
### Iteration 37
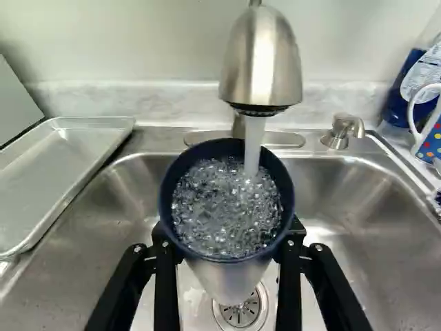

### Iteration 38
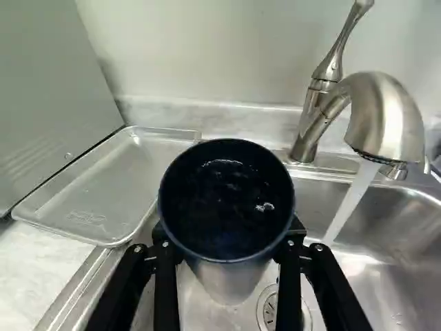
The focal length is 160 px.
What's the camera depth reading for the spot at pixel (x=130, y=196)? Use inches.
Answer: 12.0 inches
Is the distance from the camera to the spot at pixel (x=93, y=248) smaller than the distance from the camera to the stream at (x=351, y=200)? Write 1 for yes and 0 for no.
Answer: 0
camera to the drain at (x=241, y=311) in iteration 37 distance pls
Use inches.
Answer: 12.8 inches
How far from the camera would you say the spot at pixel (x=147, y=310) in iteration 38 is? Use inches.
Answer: 10.7 inches
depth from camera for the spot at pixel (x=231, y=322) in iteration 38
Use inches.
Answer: 13.2 inches
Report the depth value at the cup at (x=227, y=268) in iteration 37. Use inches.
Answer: 3.5 inches
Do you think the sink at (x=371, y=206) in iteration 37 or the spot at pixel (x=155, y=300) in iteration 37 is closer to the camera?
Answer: the spot at pixel (x=155, y=300) in iteration 37
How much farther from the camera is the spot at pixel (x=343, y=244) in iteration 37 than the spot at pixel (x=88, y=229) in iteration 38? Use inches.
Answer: 4.9 inches
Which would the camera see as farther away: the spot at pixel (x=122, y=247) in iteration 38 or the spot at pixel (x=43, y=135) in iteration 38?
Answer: the spot at pixel (x=43, y=135) in iteration 38
